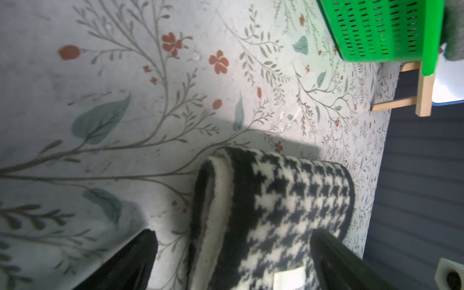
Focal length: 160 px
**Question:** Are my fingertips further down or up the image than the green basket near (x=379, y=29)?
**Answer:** The fingertips are further down in the image.

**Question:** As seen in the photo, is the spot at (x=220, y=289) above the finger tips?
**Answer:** No.

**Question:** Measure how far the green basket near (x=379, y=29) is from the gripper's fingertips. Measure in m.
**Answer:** I'd put it at 0.255 meters.

